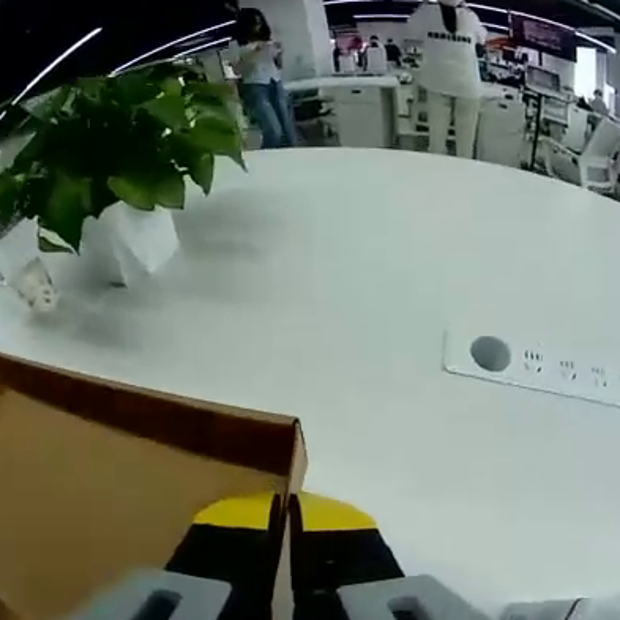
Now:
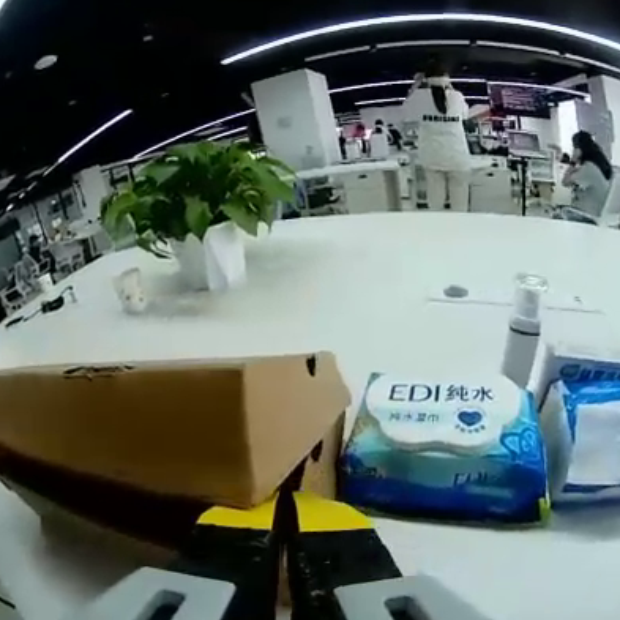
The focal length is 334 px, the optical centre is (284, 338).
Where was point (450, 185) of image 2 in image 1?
[456, 111]
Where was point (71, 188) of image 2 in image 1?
hidden
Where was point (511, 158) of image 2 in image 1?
[527, 92]
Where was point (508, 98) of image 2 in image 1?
[531, 32]
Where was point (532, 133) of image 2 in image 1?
[553, 72]
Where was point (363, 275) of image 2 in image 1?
[343, 280]
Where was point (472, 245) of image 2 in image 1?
[509, 230]
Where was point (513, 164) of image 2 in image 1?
[526, 99]
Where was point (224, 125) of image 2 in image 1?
[208, 35]
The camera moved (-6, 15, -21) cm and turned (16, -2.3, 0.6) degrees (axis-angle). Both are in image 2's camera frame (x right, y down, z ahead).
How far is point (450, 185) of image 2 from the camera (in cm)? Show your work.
In image 1: (456, 111)
Lens distortion: too large to triangulate
Depth ≈ 224.8 cm
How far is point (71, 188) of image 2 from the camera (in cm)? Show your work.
In image 1: hidden, so can't triangulate
Depth ≈ 486.1 cm
